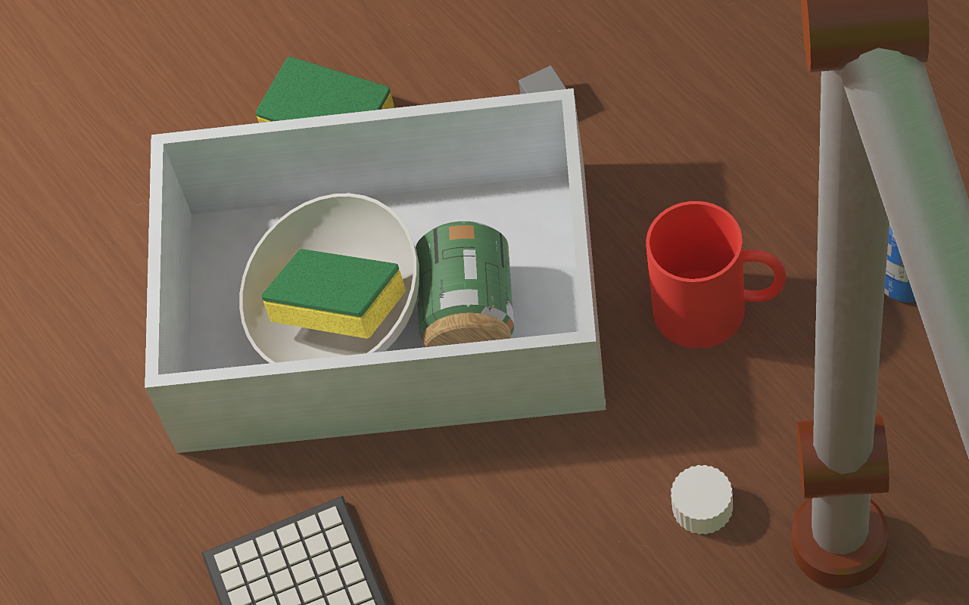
* **measured depth of the jar @ x=464, y=285:** 2.0 meters
* **estimated depth of the sponge @ x=334, y=293:** 2.1 meters
* **camera range to point x=396, y=274:** 2.1 meters
